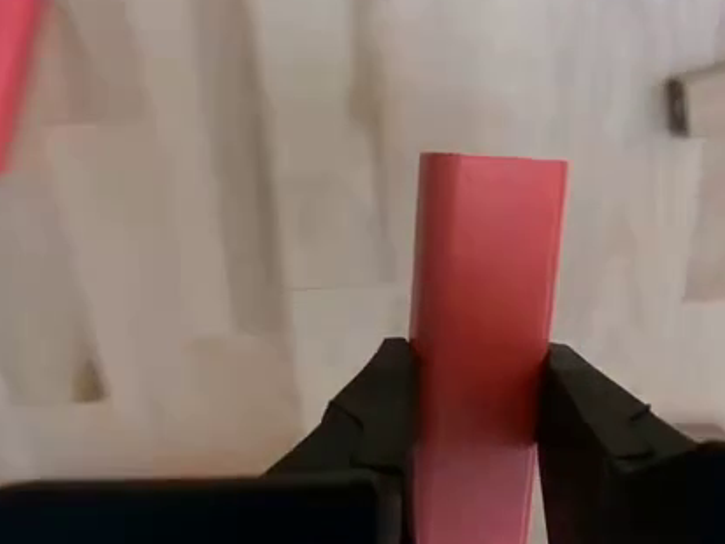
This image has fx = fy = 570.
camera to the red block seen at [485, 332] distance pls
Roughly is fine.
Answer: The red block seen at [485, 332] appears at a camera distance of 10cm.
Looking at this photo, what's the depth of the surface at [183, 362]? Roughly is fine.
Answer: The depth at the surface at [183, 362] is 28cm.
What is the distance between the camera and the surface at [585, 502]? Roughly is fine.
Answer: The distance between the camera and the surface at [585, 502] comes out to 7cm.
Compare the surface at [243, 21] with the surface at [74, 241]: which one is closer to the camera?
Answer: Of the surface at [243, 21] and the surface at [74, 241], the one in front from the camera's view is the surface at [243, 21].
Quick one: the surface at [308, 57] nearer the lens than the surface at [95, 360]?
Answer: Yes
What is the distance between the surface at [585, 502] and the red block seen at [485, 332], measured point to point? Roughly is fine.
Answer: Straight-line distance, the surface at [585, 502] to the red block seen at [485, 332]: 3cm.
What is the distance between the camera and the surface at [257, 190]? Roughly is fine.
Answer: Looking through the camera, the surface at [257, 190] is about 25cm away.
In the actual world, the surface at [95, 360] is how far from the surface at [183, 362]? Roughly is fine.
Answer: The distance separating the surface at [95, 360] and the surface at [183, 362] is roughly 4cm.
